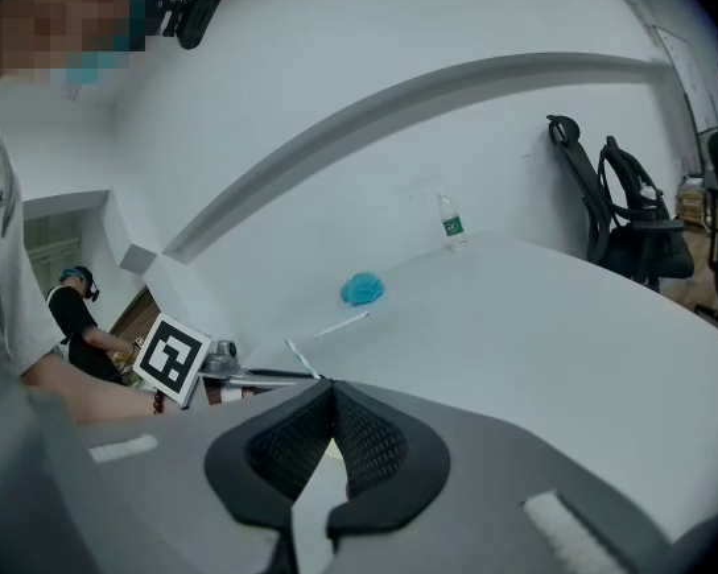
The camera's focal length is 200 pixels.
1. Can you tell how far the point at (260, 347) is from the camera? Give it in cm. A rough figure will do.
69 centimeters
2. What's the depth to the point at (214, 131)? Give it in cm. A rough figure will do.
73 centimeters
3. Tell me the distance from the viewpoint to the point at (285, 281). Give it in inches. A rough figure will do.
44 inches
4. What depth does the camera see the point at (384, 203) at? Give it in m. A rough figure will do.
0.94 meters
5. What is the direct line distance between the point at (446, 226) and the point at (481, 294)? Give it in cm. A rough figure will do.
38 centimeters
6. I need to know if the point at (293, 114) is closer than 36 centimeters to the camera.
no
